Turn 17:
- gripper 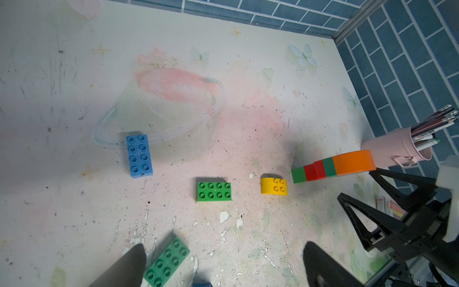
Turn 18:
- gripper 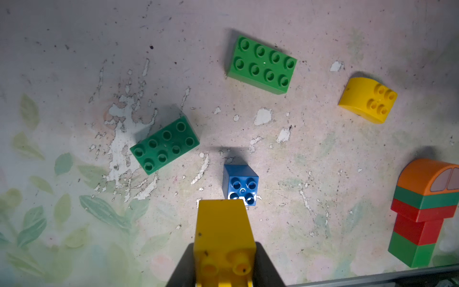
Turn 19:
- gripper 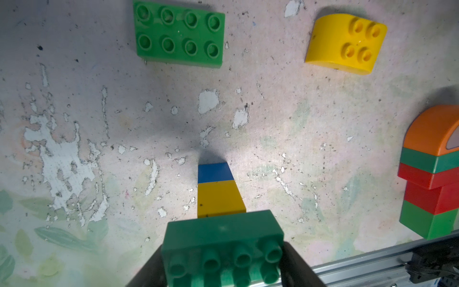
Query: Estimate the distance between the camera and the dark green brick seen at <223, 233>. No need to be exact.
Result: 80 millimetres
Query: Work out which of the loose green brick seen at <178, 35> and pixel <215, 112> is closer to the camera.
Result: the loose green brick seen at <178, 35>
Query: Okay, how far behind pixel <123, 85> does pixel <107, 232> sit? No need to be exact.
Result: 46 millimetres
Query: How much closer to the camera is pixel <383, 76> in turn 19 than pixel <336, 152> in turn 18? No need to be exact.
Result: 54 millimetres
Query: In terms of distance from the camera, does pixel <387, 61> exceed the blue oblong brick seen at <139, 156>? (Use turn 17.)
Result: yep
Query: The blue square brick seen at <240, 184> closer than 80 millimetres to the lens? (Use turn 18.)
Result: nope
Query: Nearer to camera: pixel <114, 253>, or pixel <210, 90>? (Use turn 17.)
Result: pixel <114, 253>
